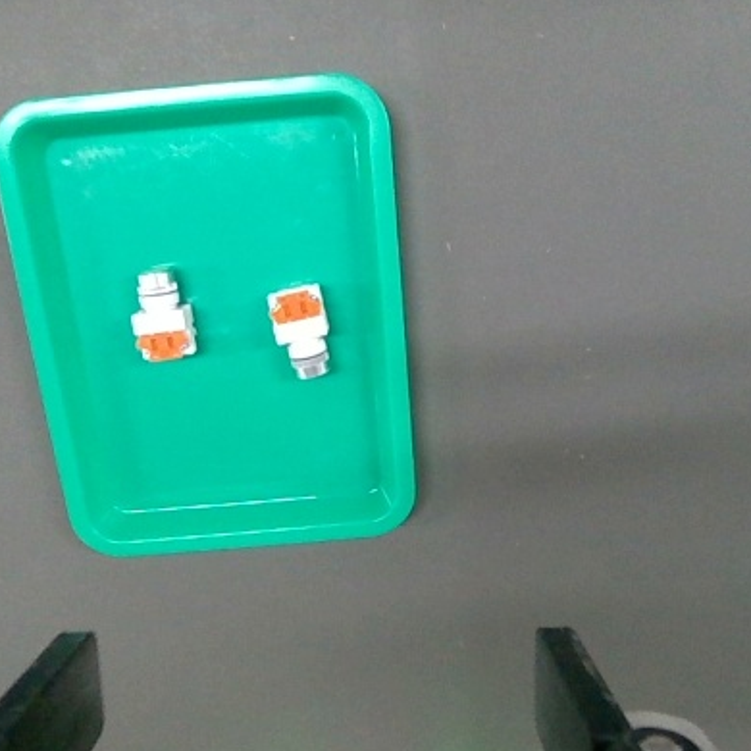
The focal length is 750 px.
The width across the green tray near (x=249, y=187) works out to 26 centimetres.
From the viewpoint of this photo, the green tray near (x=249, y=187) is 53 centimetres away.
